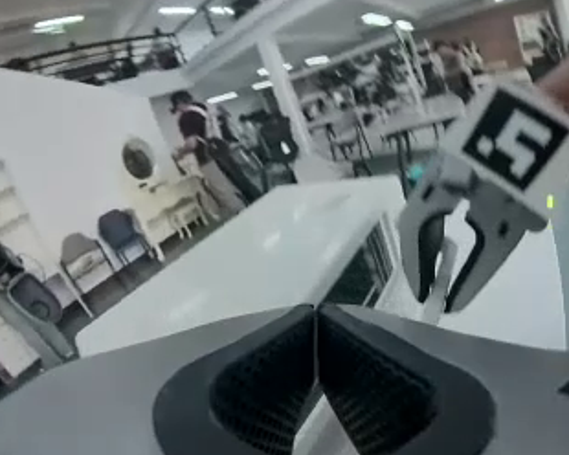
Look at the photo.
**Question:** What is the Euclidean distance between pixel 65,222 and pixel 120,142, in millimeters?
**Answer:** 1236 millimeters

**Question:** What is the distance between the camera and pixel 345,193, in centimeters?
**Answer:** 40.2 centimeters

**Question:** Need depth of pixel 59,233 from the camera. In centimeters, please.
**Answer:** 275.8 centimeters

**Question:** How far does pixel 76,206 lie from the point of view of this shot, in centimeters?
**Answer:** 290.1 centimeters

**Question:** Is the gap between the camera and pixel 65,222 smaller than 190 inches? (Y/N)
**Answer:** Y

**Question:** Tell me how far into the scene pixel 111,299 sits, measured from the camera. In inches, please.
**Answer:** 113.1 inches

